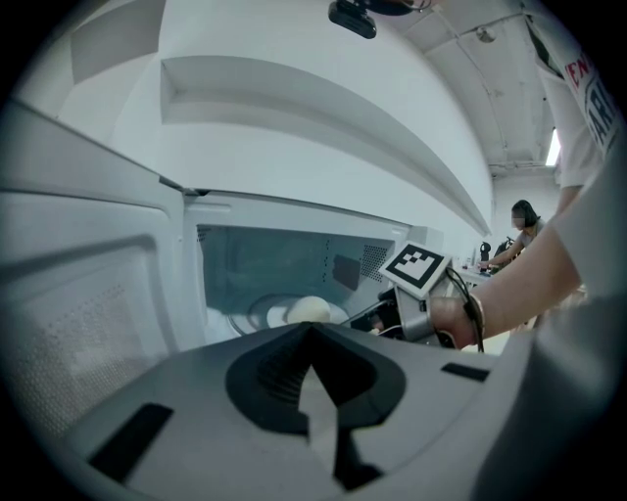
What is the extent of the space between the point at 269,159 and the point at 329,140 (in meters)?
0.26

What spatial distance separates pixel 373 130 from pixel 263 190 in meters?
0.57

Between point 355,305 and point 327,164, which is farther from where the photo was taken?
point 327,164

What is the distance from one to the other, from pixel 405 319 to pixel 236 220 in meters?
0.19

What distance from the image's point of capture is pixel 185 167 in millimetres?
330

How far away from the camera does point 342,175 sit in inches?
21.61

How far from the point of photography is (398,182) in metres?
0.69

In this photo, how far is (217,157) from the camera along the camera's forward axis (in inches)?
14.35

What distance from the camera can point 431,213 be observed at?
88.2cm

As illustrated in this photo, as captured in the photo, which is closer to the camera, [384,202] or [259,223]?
[259,223]

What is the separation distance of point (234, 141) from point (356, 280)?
0.55 metres

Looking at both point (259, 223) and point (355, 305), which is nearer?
point (259, 223)

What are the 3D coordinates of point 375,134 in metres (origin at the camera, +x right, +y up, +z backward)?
(0.290, 0.549, -0.562)

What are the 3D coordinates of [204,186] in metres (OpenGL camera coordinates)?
(-0.332, 0.195, -0.366)

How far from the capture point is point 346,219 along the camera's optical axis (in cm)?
18.1

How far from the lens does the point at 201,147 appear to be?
1.105 feet

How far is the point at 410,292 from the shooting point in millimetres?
134

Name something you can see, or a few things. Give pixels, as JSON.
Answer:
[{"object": "person", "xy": [523, 229]}, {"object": "bun", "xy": [309, 311]}]
